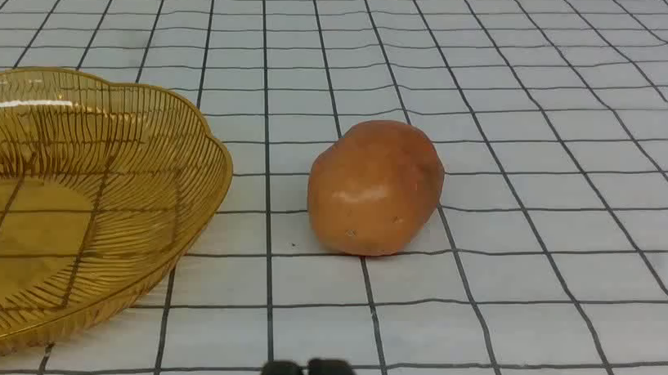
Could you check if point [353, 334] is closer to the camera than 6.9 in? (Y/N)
N
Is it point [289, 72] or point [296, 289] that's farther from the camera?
Probably point [289, 72].
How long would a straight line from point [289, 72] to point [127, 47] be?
Best guess: 5.6 in.
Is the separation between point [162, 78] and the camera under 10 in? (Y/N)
N
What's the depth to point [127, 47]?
Estimated at 24.0 in.
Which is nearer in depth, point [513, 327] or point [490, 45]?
Point [513, 327] sits closer.
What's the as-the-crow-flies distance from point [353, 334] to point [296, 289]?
Estimated: 1.6 in.
